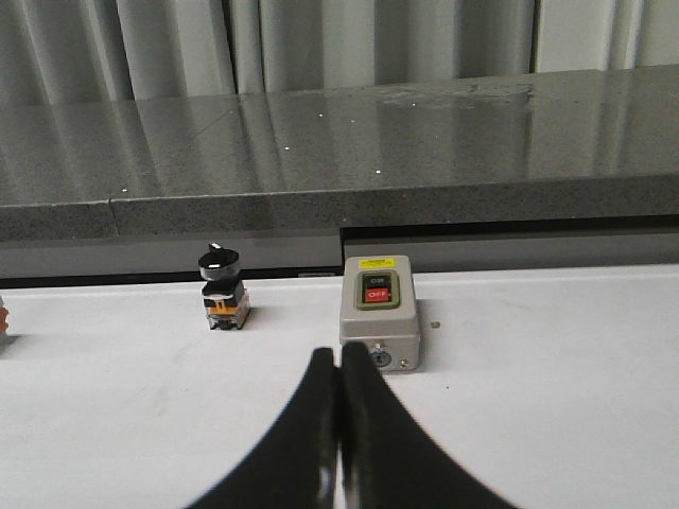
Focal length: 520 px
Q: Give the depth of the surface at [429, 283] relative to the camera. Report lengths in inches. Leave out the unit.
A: 19.9
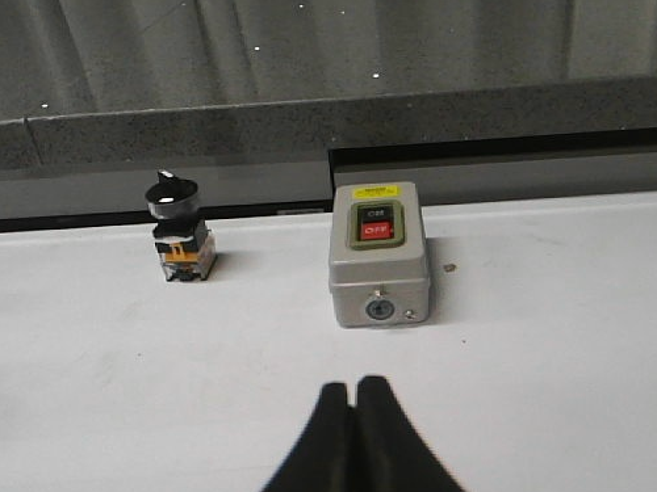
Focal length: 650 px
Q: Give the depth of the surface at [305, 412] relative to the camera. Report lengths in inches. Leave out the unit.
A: 13.3
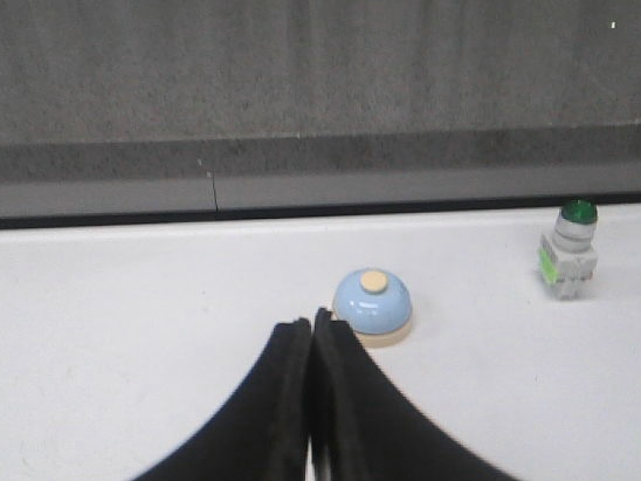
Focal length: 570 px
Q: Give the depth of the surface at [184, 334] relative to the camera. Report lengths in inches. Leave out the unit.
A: 17.4
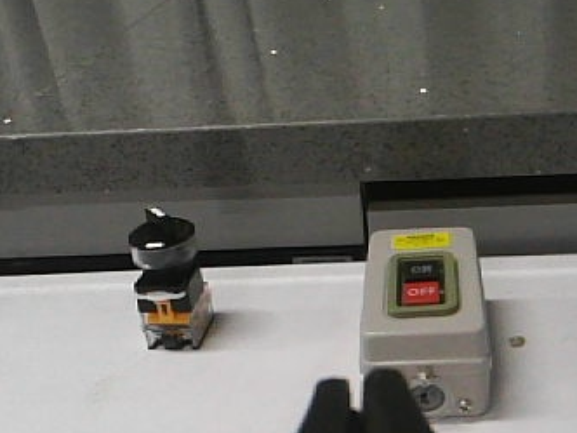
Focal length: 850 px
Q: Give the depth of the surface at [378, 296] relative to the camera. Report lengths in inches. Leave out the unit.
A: 15.8
